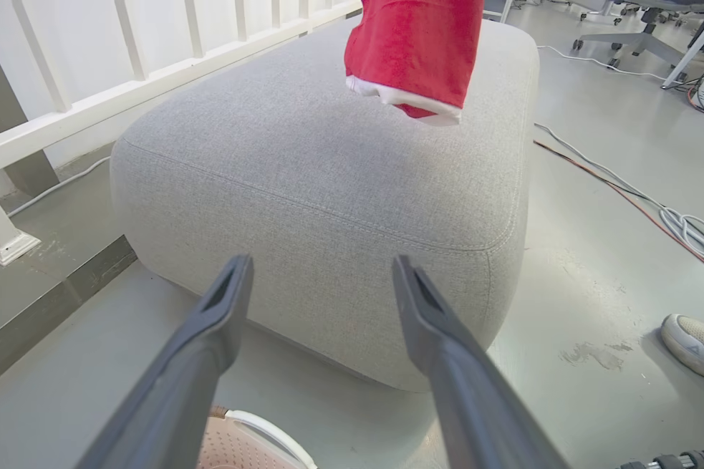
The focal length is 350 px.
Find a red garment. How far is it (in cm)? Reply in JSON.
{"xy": [412, 45], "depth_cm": 29.0}
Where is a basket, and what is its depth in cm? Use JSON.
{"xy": [246, 446], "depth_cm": 40.2}
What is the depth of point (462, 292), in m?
0.338
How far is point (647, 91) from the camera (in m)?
1.742
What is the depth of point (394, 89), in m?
0.299
